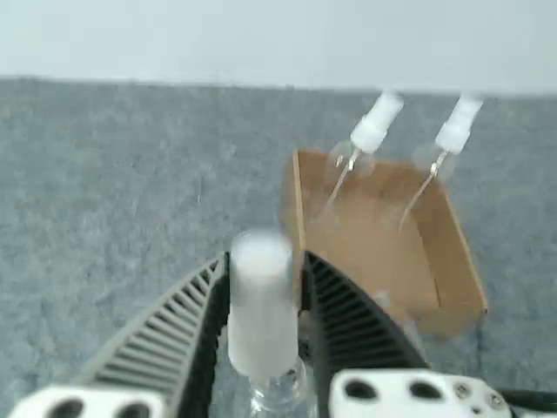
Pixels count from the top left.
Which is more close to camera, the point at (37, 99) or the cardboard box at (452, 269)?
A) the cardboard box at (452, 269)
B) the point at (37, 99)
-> A
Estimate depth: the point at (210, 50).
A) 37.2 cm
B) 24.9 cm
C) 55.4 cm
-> C
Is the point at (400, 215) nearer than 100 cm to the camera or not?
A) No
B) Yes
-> B
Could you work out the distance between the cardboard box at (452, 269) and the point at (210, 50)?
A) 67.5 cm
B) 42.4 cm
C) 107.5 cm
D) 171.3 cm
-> B
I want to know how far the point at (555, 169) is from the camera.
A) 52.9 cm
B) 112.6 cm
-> A
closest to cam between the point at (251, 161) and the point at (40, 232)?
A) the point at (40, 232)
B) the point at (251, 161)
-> A
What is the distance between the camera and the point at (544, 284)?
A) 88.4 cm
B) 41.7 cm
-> B
